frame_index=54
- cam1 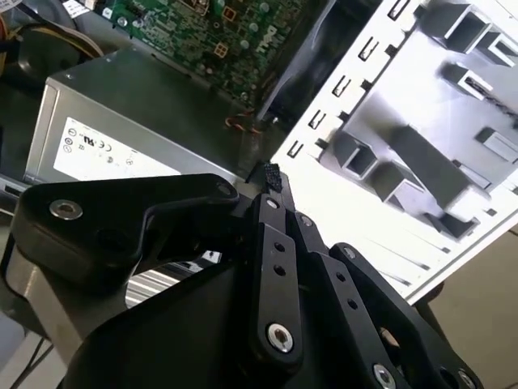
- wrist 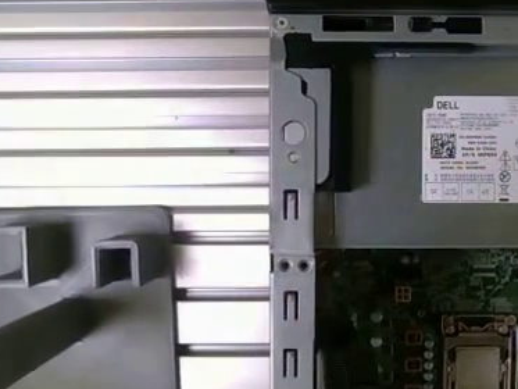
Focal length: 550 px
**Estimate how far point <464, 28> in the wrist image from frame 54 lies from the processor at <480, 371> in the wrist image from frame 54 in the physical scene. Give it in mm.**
241

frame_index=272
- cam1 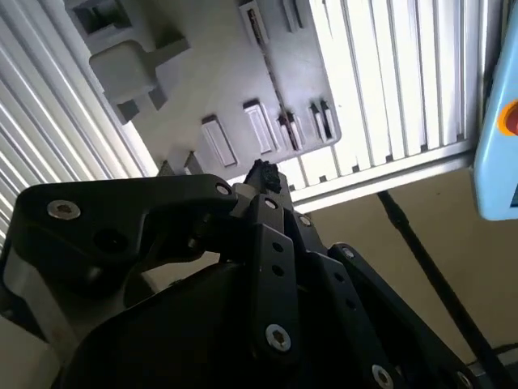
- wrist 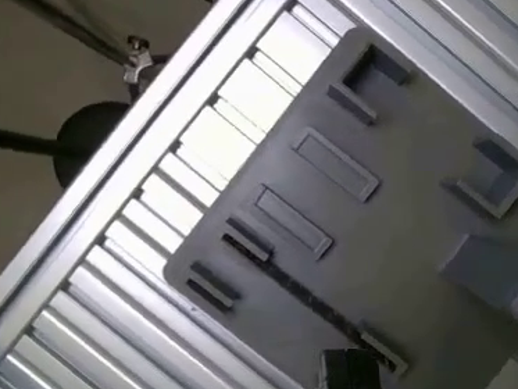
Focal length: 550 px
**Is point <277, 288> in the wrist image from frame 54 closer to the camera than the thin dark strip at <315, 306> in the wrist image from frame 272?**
Yep.

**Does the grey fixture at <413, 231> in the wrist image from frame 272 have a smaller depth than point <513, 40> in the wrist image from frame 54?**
Nope.

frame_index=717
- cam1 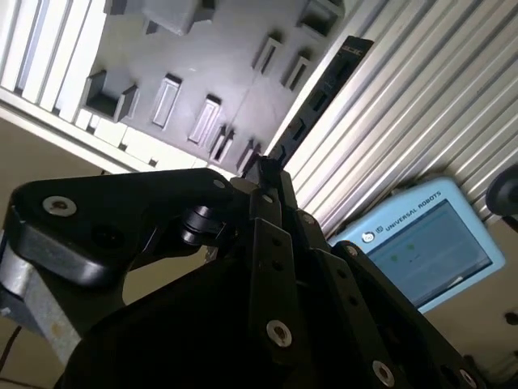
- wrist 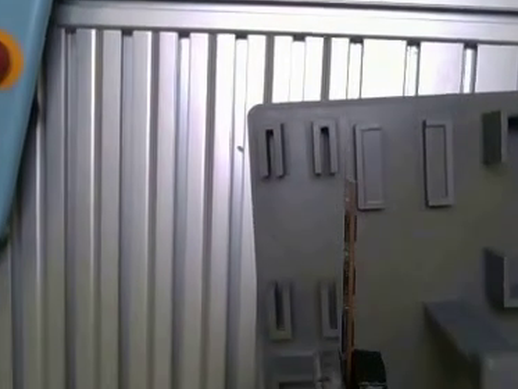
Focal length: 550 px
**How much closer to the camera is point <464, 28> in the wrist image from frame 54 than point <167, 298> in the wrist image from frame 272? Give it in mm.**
163

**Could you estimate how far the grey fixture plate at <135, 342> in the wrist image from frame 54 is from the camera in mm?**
381

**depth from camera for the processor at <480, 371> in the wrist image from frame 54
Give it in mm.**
349

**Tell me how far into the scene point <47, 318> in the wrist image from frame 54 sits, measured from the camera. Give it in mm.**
340

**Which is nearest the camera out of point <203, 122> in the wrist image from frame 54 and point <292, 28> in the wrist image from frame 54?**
point <292, 28> in the wrist image from frame 54

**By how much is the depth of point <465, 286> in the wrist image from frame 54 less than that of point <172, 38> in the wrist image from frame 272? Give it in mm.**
811

